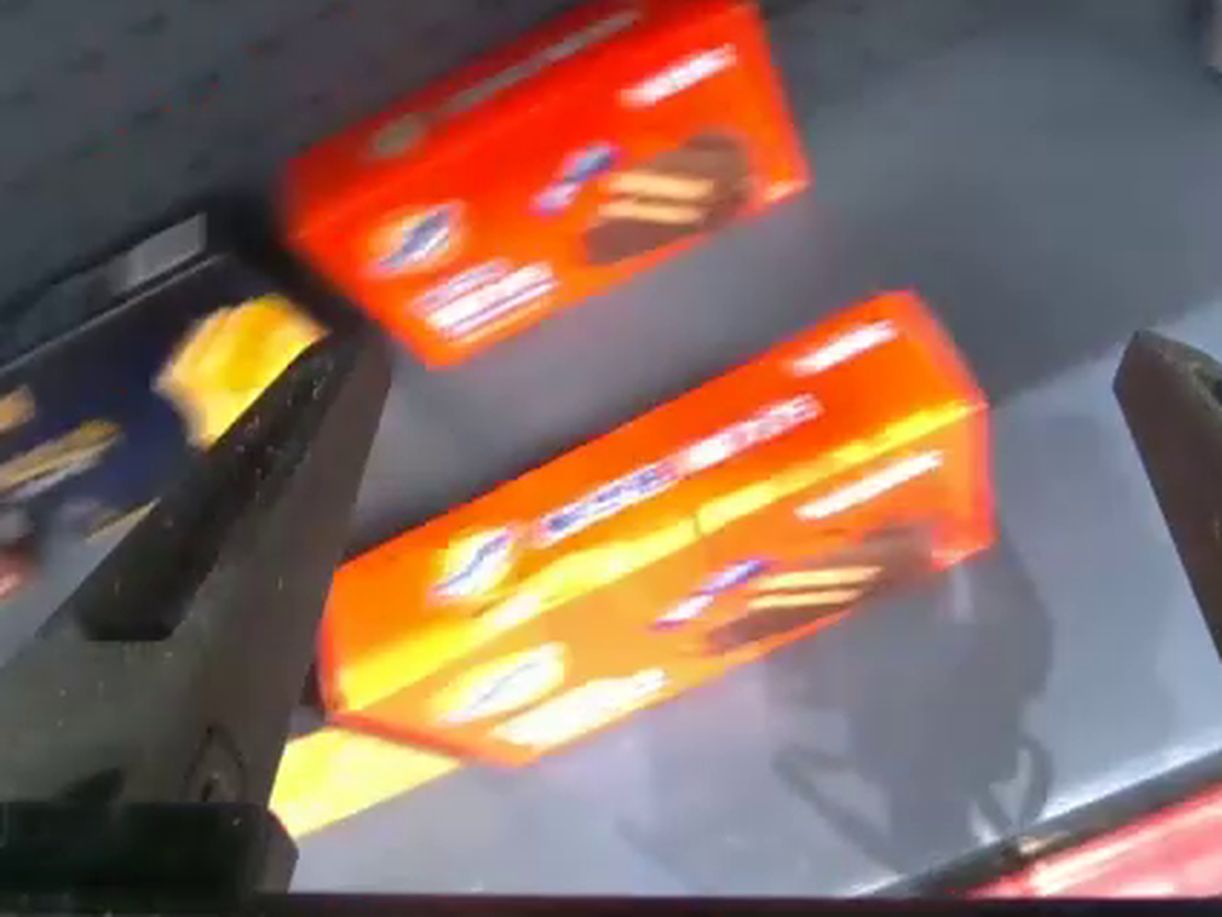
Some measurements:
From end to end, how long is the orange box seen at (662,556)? Measured end to end, the orange box seen at (662,556) is approximately 0.178 metres.
